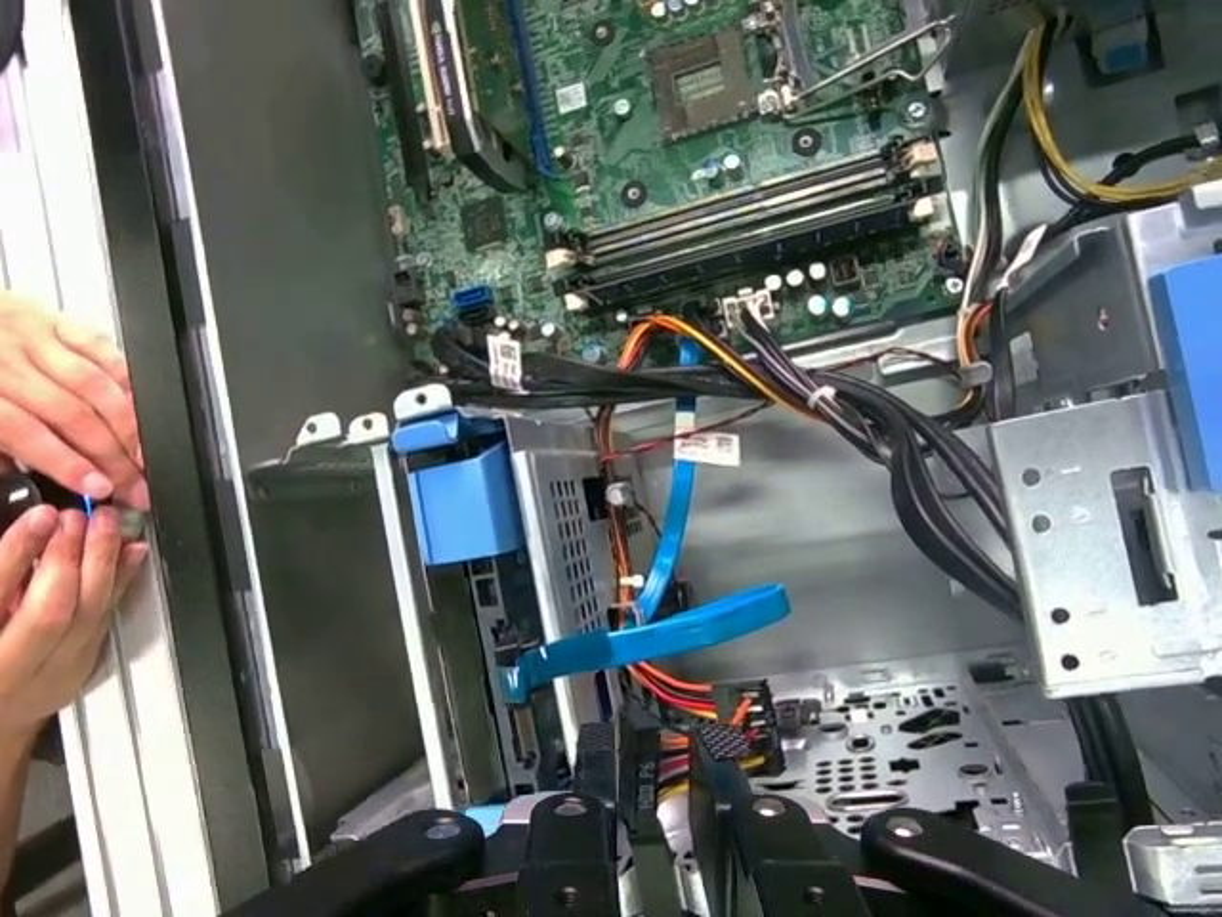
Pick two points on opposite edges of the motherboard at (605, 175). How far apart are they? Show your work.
Real size ~ 24.9 cm
Endpoints: (386, 185), (937, 162)
Size in pixels = sqrt((937 - 386)**2 + (185 - 162)**2) = 551 px
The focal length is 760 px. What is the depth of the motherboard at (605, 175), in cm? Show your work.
Depth = focal length * real size / size in pixels = 760 * 24.9 / 551 = 34.3 cm
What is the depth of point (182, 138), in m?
0.218
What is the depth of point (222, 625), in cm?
20.7
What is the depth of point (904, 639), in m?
0.322
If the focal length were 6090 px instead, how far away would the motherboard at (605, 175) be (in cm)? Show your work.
Depth = focal length * real size / size in pixels = 6090 * 24.9 / 551 = 275.2 cm
